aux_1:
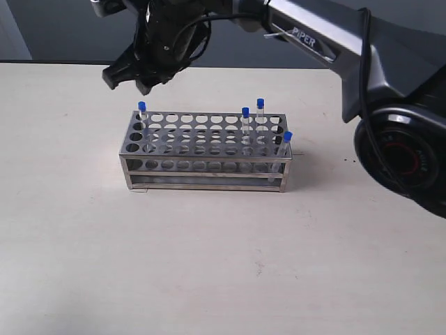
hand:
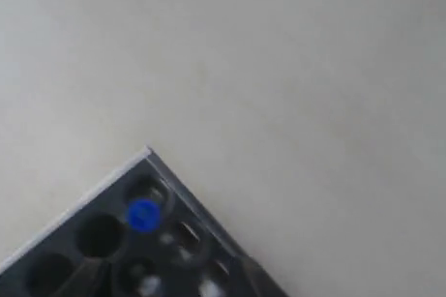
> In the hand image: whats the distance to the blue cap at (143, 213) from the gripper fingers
5.0 centimetres.
